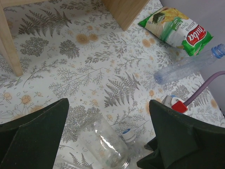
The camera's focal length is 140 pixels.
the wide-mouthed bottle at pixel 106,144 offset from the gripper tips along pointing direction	1.5 centimetres
